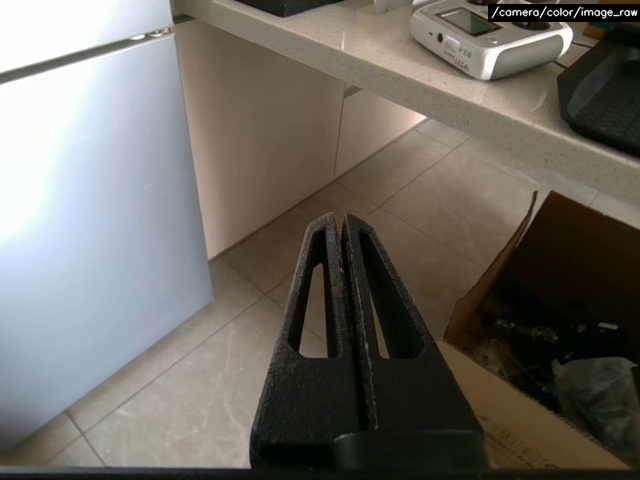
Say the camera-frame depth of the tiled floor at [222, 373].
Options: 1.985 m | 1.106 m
1.106 m
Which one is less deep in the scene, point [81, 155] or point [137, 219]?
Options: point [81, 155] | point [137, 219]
point [81, 155]
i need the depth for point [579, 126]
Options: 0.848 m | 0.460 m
0.460 m
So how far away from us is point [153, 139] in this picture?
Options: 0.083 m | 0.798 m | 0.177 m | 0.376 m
0.798 m
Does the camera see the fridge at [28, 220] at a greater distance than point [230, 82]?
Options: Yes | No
No
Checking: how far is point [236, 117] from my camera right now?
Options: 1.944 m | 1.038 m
1.038 m
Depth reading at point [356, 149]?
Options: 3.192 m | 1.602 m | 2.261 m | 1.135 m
1.602 m
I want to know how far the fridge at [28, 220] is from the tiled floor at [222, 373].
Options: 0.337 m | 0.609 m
0.609 m
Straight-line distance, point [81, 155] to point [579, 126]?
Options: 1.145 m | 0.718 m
0.718 m
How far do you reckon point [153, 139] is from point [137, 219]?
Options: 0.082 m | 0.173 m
0.173 m
